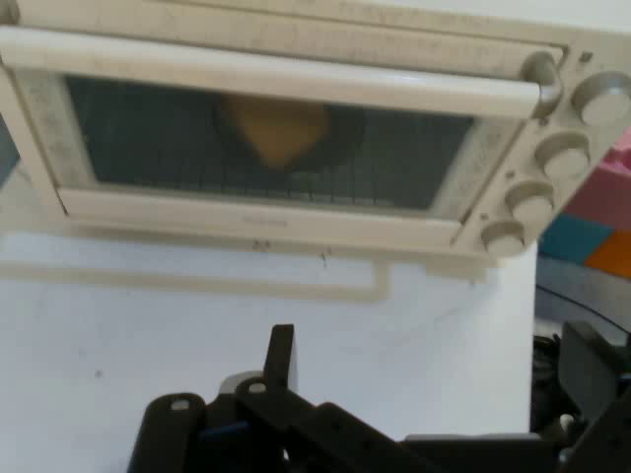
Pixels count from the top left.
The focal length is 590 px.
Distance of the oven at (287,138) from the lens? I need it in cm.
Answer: Close to 49.6 centimeters.
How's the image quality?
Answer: The photo is bright but rather soft and blurry.
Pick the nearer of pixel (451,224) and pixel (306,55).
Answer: It's pixel (306,55).
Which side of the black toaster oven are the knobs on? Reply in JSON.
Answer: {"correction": "the toaster oven is cream-colored, not black", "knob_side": "right"}
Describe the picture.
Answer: A cream toaster oven with an orange-brown item behind its glass door sits on a white surface, with black gripper parts in the foreground.
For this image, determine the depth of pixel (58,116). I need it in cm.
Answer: 47.7 centimeters or so.
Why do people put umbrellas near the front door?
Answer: To grab them when leaving
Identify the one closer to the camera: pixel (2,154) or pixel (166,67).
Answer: Pixel (166,67), it seems.
